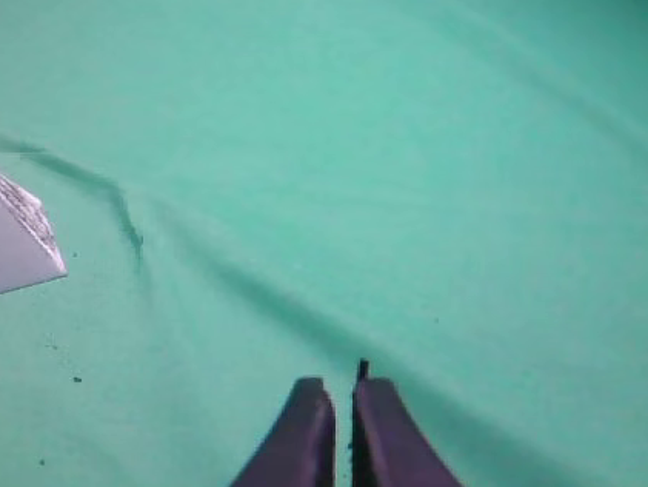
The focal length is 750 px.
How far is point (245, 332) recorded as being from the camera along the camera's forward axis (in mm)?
307

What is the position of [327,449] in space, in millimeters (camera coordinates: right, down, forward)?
(0, 26, 96)

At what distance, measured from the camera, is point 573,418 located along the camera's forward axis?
0.920ft

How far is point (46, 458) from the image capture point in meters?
0.261

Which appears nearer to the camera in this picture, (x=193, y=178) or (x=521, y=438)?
(x=521, y=438)

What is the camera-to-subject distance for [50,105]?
43.7cm

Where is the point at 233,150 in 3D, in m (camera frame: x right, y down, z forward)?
(-0.049, -0.050, 0.408)

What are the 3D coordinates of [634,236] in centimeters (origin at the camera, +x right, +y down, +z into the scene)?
(15.1, -0.3, 36.6)

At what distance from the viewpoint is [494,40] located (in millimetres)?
534

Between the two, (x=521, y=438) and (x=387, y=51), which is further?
(x=387, y=51)

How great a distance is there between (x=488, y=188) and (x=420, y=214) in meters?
0.045

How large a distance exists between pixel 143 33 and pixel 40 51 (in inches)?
2.70

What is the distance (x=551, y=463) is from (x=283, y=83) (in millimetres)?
288

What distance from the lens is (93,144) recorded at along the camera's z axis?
0.408m

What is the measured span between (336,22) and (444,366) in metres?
0.327

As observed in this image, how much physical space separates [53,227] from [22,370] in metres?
0.085

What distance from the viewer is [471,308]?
0.322 metres

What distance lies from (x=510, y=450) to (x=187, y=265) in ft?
0.512

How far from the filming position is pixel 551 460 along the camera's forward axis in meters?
0.266

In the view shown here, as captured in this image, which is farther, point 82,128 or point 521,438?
point 82,128

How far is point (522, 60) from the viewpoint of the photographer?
0.510m

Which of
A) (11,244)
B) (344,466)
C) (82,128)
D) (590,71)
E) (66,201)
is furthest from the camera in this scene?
(590,71)

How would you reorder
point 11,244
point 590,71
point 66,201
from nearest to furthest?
point 11,244, point 66,201, point 590,71
